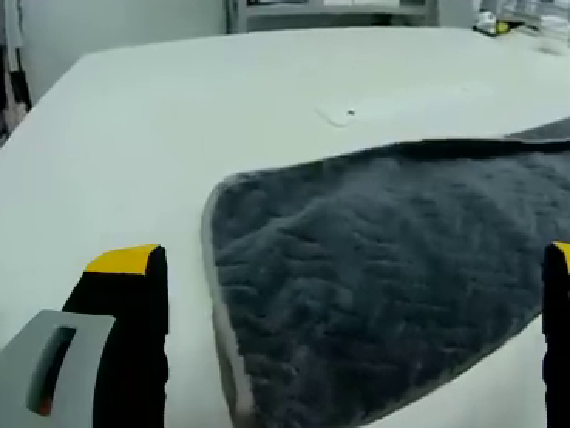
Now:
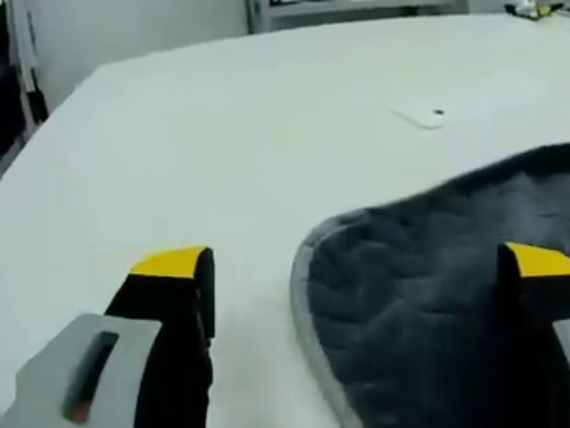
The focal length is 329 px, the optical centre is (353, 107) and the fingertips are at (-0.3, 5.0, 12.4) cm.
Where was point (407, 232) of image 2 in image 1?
[282, 190]
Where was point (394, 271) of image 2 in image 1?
[270, 211]
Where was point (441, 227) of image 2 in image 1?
[308, 191]
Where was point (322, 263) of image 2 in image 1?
[224, 200]
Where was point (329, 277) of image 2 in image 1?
[228, 209]
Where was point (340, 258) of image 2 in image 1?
[237, 199]
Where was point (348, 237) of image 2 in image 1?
[245, 186]
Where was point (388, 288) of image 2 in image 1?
[264, 221]
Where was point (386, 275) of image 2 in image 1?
[264, 213]
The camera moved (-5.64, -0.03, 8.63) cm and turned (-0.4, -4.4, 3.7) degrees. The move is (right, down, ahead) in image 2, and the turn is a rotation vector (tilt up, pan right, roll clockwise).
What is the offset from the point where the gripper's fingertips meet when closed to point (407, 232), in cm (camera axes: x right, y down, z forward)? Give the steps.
Same point in image 1: (282, 190)
Lens distortion: small
Corrected for the turn = (282, 190) rotated by (0.4, 4.4, -3.7) degrees = (313, 190)
Parallax in x = 313 - 407 = -94 px
Pixels from centre = 313 - 353 = -40 px
Depth = (focal length * move right - pixels from centre * move ahead) / parallax = (329 * (-5.64) - (-40) * 8.63) / (-94) = (-1855.56 - (-345.2)) / (-94) = -1510.36 / (-94) = 16.1 cm
Right of the camera: about 2.8 cm
Down from the camera: about 6.6 cm
From the fingertips = (right, down, depth) - fingertips = (2.8, 6.6, 16.1) - (-0.3, 5.0, 12.4) = (3.1, 1.6, 3.7) cm
Would closing now pinch that exact spot? no
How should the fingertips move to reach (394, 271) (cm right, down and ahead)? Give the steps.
Same point in image 1: (270, 211)
Lens distortion: too large to triangulate
Depth: about 13.9 cm
Right of the camera: about 1.9 cm
Down from the camera: about 7.6 cm
From the fingertips = (right, down, depth) - fingertips = (1.9, 7.6, 13.9) - (-0.3, 5.0, 12.4) = (2.2, 2.6, 1.5) cm
Would closing now pinch that exact spot? no
